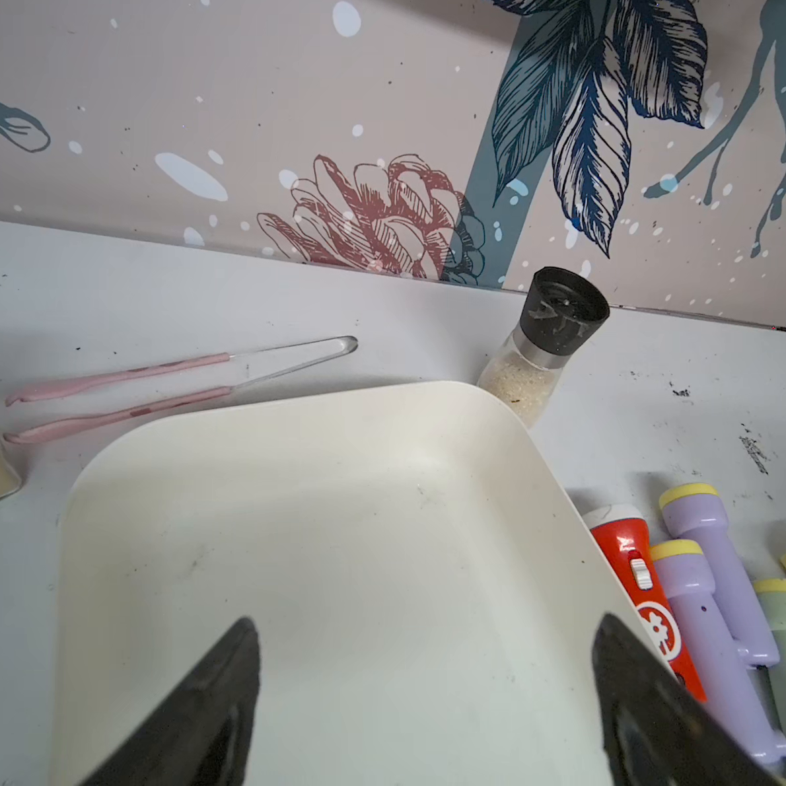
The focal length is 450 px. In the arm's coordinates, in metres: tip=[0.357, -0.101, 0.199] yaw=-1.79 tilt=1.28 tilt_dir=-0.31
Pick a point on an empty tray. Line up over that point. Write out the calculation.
Empty tray: at (341, 508)
Where the gripper would land: (317, 767)
Offset right in the image ≈ -0.006 m, after correcting for the viewing angle (in raw pixels, the point is right of the landing spot)
Offset up in the image ≈ 0.128 m
Image right, in the arm's axes = (cos(yaw), sin(yaw)) = (cos(-1.79), sin(-1.79)) = (-0.217, -0.976)
Image up, in the arm's axes = (-sin(yaw), cos(yaw)) = (0.976, -0.217)
Move = offset right × image right + offset up × image up = -0.006 × (-0.217, -0.976) + 0.128 × (0.976, -0.217) = (0.126, -0.022) m
Target = tip + move = (0.357, -0.101) + (0.126, -0.022) = (0.483, -0.123) m
Length of the move = √(0.126² + (-0.022)²) = 0.128 m
Already lined up (within 0.02 m)? 0.128 ≥ 0.02, so no
